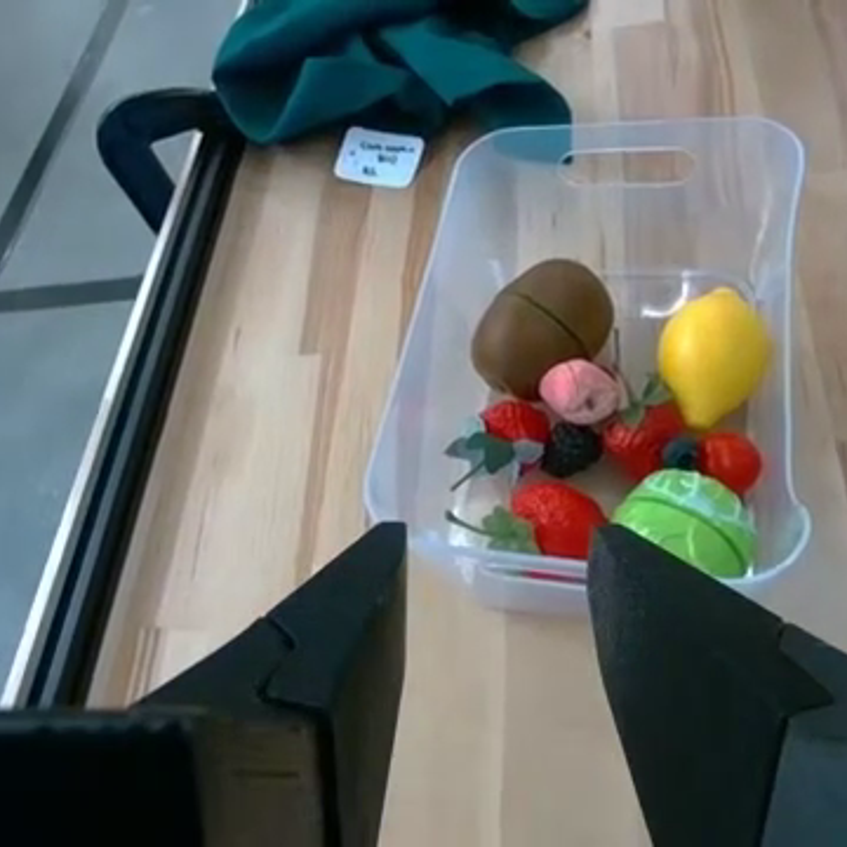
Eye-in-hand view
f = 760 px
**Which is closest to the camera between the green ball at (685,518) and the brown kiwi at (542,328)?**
The green ball.

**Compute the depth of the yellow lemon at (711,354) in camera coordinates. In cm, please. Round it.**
Approximately 29 centimetres.

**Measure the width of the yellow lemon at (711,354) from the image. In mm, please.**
Approximately 46 millimetres.

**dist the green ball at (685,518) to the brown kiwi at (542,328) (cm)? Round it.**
Approximately 10 centimetres.

